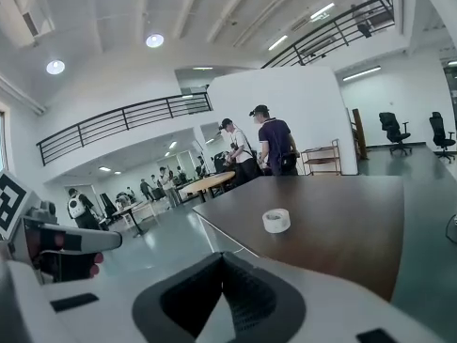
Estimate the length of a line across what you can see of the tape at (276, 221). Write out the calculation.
Actual size ≈ 10.8 cm
Opposite edges: (263, 221), (290, 221)
Size in the image = 290 − 263 = 27 px
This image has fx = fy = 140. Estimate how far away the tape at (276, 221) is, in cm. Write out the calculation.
Depth = focal length × actual size / size in the image = 140 × 10.8 / 27 = 56.0 cm
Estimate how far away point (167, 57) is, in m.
4.29
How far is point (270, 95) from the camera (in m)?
2.96
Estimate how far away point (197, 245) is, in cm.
222.8
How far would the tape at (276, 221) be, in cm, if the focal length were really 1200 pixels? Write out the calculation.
Depth = focal length × actual size / size in the image = 1200 × 10.8 / 27 = 480.0 cm
